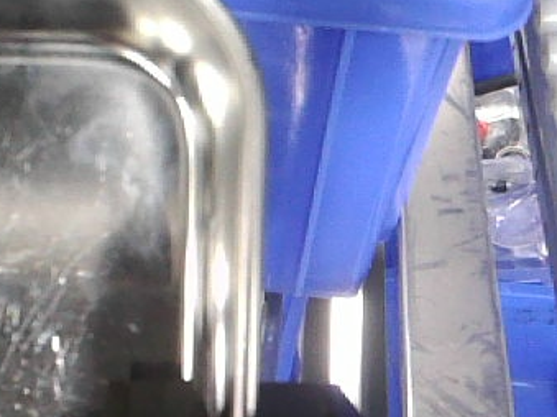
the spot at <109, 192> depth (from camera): 14.8 centimeters
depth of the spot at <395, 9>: 21.8 centimeters
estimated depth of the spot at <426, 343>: 31.8 centimeters
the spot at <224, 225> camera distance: 13.4 centimeters
